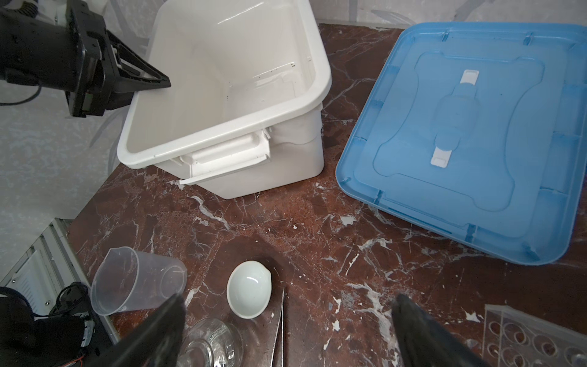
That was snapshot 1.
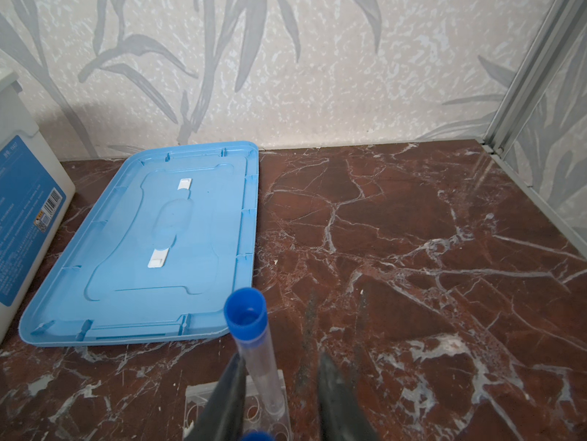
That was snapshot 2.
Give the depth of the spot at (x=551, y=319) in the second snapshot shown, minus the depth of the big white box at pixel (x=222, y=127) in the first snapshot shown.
4.8 cm.

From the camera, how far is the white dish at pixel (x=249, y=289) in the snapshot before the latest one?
28.7 cm.

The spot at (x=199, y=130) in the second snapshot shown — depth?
48.7 cm.

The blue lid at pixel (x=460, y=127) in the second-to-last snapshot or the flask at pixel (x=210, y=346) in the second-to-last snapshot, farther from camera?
The blue lid.

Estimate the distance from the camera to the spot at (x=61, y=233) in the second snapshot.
34.6 cm.

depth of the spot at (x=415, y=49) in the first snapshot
36.5 cm.

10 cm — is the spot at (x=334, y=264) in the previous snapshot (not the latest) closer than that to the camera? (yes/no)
No.

